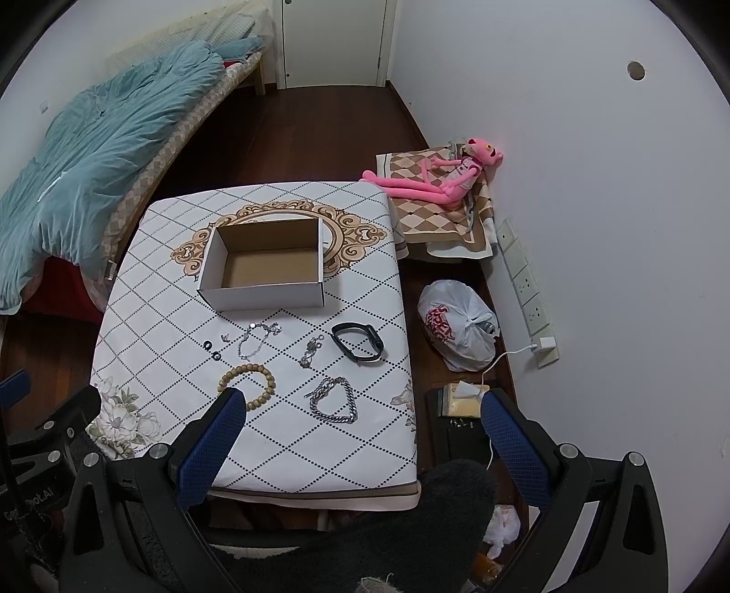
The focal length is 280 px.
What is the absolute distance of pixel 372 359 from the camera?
1.265 ft

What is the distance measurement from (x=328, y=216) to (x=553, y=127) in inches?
23.45

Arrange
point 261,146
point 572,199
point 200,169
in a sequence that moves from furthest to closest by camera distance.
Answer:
point 261,146 > point 200,169 > point 572,199

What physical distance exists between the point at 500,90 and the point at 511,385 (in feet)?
3.093

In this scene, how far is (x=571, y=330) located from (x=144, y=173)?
1.233m

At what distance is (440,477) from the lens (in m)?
0.356

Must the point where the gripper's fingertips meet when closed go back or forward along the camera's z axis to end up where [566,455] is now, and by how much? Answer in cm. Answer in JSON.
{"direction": "back", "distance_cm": 6.9}

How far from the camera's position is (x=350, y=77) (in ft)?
5.939

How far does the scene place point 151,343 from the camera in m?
0.371

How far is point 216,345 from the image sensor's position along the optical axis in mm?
383

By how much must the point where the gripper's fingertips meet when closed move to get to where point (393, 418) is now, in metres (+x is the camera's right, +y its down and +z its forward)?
(0.038, 0.110, 0.229)

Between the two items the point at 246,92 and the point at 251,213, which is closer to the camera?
the point at 251,213

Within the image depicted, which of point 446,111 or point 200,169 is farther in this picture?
point 200,169

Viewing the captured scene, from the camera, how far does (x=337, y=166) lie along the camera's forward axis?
128.1 centimetres

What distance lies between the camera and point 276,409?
35.3cm

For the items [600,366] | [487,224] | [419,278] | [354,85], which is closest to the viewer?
[600,366]

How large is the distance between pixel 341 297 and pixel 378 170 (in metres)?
0.743

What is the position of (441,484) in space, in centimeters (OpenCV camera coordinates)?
(11.4, 25.5, 34.3)

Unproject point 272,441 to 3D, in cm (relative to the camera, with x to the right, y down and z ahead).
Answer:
(-12.1, 17.5, 33.2)

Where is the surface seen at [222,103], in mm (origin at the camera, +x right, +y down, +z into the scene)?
(-1198, -1760, 1686)

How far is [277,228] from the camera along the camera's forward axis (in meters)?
0.422

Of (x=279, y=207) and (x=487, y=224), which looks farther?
(x=487, y=224)

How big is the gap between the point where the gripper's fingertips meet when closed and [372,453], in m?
0.257

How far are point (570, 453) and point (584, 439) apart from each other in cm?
63.5

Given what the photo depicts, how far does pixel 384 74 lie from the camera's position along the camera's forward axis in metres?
1.789

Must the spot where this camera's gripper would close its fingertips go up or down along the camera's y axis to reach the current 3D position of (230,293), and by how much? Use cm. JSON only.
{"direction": "up", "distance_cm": 6.0}

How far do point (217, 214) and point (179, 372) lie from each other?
32.7 cm
